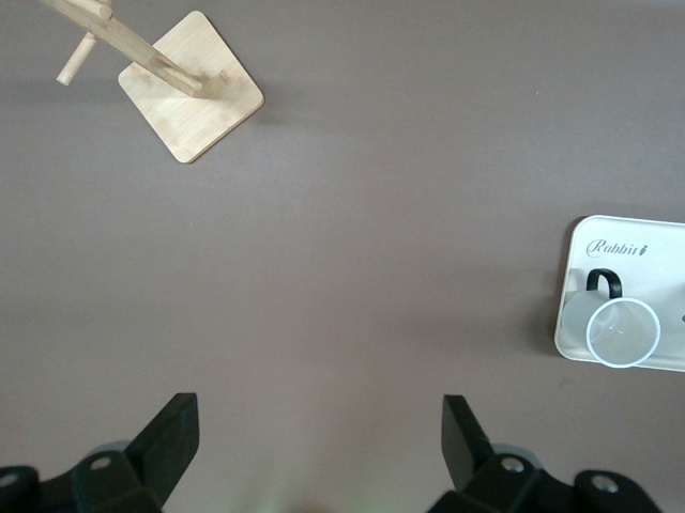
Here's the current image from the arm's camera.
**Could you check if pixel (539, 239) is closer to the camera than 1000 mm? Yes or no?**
Yes

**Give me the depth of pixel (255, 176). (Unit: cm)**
62.4 cm

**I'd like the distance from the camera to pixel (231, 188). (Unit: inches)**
24.7 in

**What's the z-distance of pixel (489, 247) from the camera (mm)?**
621 mm

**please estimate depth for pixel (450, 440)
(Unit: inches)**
5.4 in

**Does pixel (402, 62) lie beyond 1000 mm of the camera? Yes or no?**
No

